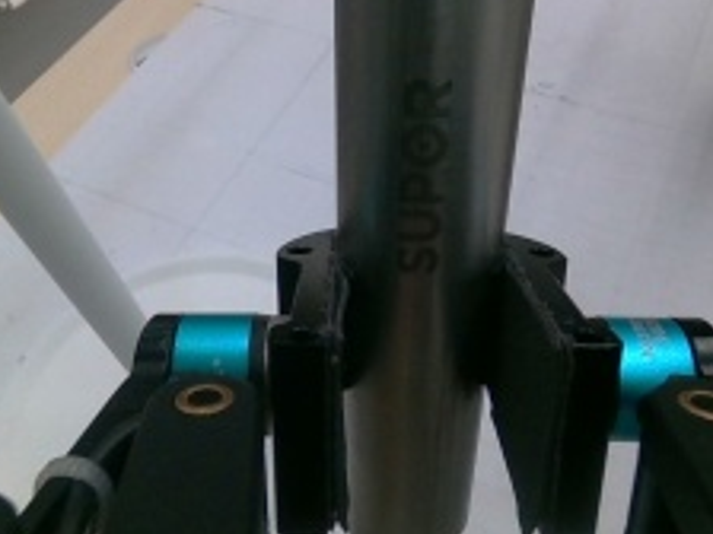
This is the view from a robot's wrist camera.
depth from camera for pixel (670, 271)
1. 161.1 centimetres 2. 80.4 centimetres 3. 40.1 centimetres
3
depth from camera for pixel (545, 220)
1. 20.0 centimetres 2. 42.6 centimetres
2
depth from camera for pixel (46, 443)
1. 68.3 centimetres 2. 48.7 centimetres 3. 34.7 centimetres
3
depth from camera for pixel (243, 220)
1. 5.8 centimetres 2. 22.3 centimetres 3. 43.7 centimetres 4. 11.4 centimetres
3
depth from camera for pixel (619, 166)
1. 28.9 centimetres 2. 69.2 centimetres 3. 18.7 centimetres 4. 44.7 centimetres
4
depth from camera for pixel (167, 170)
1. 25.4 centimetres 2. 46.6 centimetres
2
